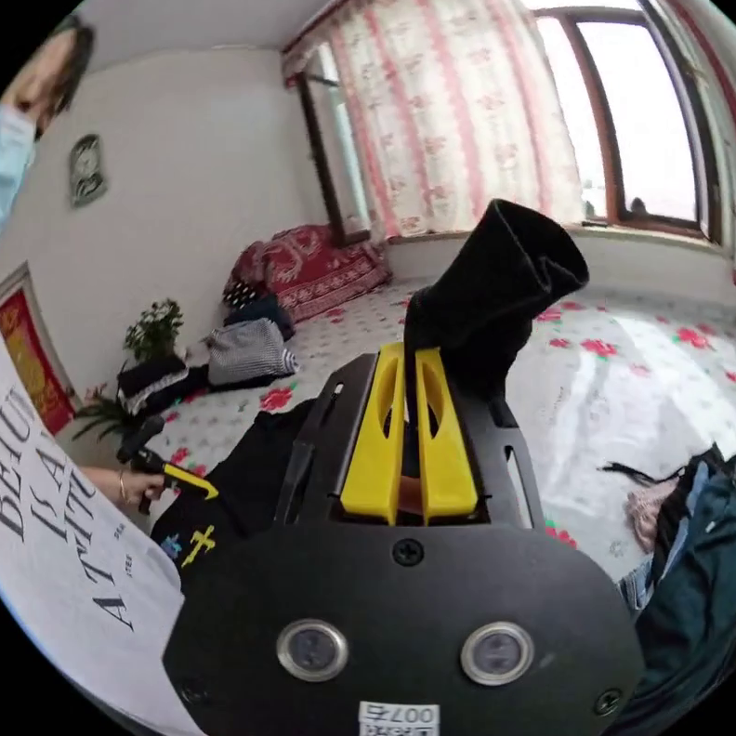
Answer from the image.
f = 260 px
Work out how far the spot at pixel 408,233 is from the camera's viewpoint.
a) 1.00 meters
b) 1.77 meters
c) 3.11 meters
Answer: b)
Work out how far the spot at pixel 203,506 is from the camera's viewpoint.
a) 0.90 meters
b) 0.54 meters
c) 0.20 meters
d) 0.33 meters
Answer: b)
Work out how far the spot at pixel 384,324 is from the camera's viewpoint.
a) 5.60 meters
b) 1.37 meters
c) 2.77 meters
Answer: b)
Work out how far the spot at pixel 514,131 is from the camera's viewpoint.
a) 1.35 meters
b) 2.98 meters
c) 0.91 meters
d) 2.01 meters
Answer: c)
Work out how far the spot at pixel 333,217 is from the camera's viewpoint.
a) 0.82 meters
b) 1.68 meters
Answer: b)
